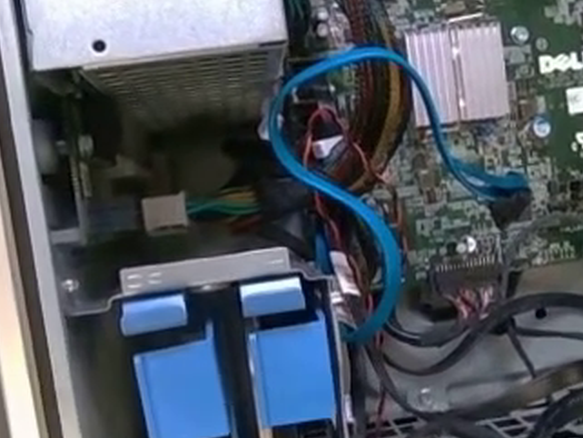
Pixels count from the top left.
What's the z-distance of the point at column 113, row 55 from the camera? Roughly 0.18 m.
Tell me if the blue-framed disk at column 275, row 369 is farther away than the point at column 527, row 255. no
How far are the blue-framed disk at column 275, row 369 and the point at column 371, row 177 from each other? Just about 0.11 m.
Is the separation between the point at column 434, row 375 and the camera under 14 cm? no
